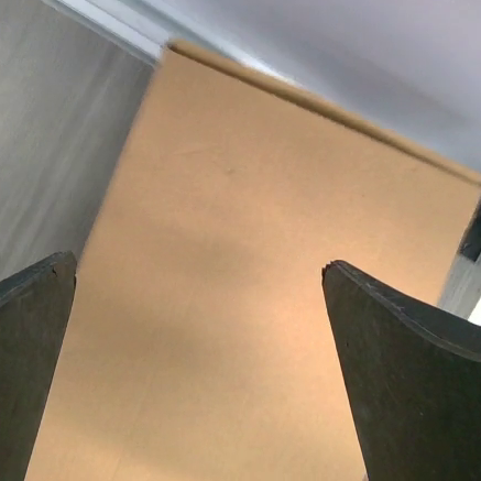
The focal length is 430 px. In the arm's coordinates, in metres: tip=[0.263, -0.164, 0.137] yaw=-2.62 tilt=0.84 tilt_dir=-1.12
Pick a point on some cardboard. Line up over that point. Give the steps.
Cardboard: pixel (199, 371)
Spot straight below the gripper: (189, 247)
Offset right in the image ≈ 0.005 m
Offset up in the image ≈ -0.063 m
Image right, in the arm's axes = (cos(yaw), sin(yaw)) = (cos(-2.62), sin(-2.62)) = (-0.867, -0.498)
Image up, in the arm's axes = (-sin(yaw), cos(yaw)) = (0.498, -0.867)
Move = offset right × image right + offset up × image up = 0.005 × (-0.867, -0.498) + (-0.063) × (0.498, -0.867) = (-0.036, 0.052) m
Goal = tip + move = (0.263, -0.164) + (-0.036, 0.052) = (0.227, -0.112) m
Length of the move = √((-0.036)² + 0.052²) = 0.063 m
Lined up before the move (within 0.02 m)? 0.063 ≥ 0.02, so no
